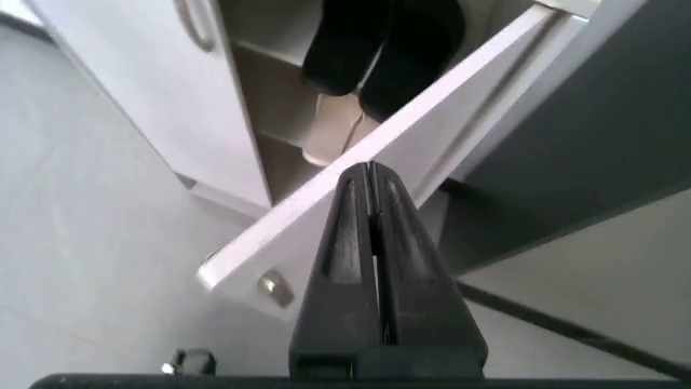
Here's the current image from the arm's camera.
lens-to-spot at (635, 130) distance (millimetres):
394
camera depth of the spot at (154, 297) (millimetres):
922
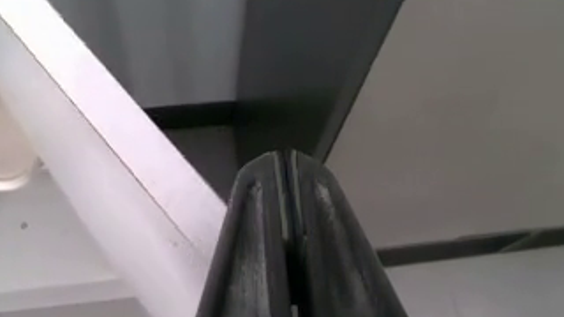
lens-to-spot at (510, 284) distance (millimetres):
1010
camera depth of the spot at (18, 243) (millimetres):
751
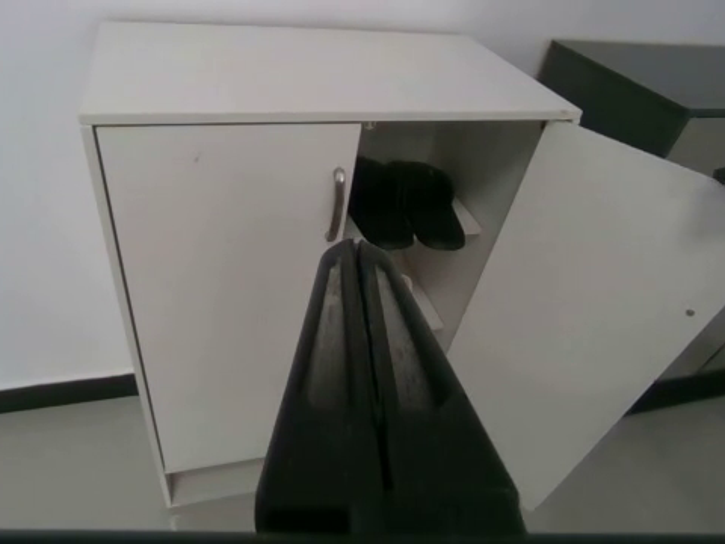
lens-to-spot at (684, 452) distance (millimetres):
1350
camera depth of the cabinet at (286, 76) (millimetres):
524
